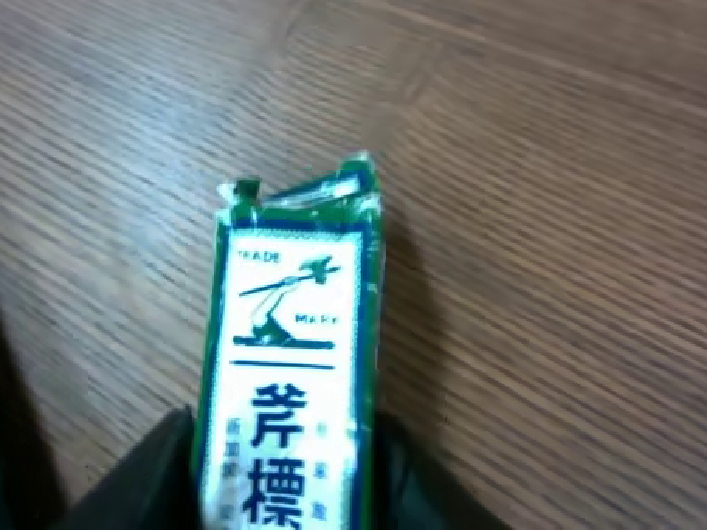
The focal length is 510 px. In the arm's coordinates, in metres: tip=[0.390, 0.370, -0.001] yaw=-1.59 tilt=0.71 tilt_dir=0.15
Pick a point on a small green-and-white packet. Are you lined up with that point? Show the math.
Small green-and-white packet: pixel (290, 366)
Where the gripper would land if lowered vertically: (281, 433)
Error right in the picture: about 0.005 m
Error up in the picture: about 0.011 m
Picture right, in the arm's axes = (cos(yaw), sin(yaw)) = (cos(-1.59), sin(-1.59)) = (-0.019, -1.000)
Picture up, in the arm's axes = (-sin(yaw), cos(yaw)) = (1.000, -0.019)
Move = error right * picture right + error up * picture up = 0.005 * (-0.019, -1.000) + 0.011 * (1.000, -0.019) = (0.011, -0.005) m
New position = tip + move = (0.390, 0.370) + (0.011, -0.005) = (0.401, 0.365) m
Distance to move = sqrt(0.011^2 + (-0.005)^2) = 0.012 m
Lined up (within 0.02 m)? 0.012 < 0.02, so yes
